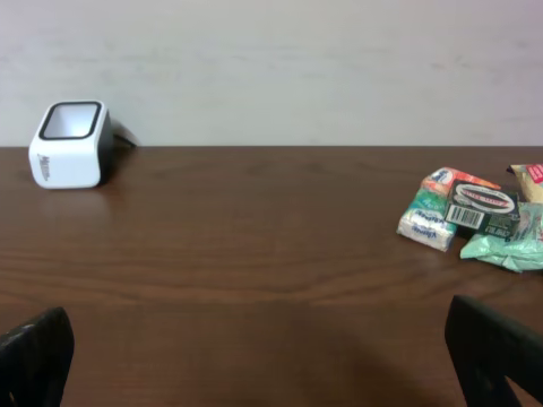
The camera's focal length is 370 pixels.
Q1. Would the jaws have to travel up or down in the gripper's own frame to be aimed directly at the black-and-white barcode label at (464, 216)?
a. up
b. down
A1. b

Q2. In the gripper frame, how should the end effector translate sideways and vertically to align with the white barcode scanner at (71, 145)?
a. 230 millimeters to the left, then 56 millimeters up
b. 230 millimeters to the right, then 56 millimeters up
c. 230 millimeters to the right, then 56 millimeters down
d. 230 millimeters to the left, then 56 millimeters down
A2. d

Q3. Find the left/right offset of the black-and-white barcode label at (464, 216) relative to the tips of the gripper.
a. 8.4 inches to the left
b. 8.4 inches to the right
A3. b

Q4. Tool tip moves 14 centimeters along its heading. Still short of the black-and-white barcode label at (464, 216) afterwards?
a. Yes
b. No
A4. a

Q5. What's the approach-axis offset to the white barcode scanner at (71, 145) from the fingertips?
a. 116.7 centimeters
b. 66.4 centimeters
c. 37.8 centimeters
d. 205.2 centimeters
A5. c

